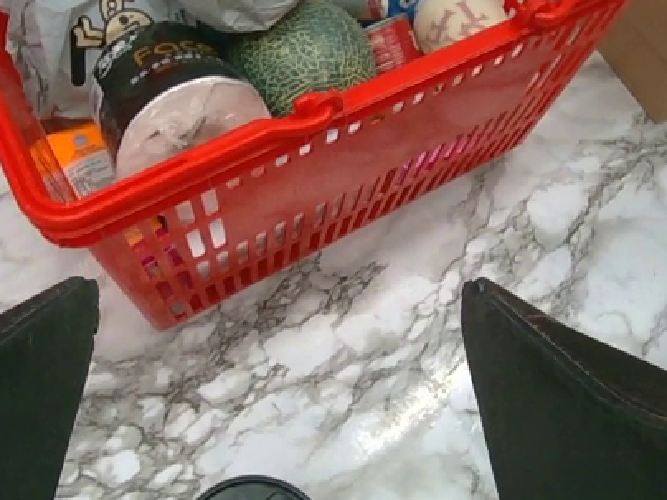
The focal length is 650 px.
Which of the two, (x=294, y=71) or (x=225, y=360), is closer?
(x=294, y=71)

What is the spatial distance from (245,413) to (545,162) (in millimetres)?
364

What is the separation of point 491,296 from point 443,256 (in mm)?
441

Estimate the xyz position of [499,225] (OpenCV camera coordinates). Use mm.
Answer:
(148, -23, 585)

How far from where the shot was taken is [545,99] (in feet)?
1.762

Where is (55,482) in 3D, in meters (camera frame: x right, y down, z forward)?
(-0.053, 0.044, 0.123)

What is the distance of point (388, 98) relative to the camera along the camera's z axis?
1.127 feet

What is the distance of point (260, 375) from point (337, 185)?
0.166 m

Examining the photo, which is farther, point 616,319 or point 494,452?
point 616,319

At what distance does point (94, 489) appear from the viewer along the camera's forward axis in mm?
456

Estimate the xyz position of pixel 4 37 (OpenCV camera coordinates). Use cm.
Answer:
(-24.6, -15.9, 46.2)

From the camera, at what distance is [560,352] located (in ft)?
0.326

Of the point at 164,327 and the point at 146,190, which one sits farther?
the point at 164,327

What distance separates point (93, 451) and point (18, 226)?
207 millimetres

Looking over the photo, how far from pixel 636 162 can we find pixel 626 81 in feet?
0.332

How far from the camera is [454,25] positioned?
52.4 centimetres

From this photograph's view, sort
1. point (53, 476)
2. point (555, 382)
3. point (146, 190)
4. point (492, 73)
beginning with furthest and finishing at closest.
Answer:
point (492, 73)
point (146, 190)
point (53, 476)
point (555, 382)

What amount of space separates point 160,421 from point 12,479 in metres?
0.392

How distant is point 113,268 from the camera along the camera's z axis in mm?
363

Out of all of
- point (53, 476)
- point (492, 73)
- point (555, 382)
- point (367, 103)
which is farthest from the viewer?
point (492, 73)

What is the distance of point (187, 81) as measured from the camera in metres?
0.365

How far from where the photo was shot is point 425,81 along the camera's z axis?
1.148ft

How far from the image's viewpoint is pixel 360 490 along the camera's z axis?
0.471 meters
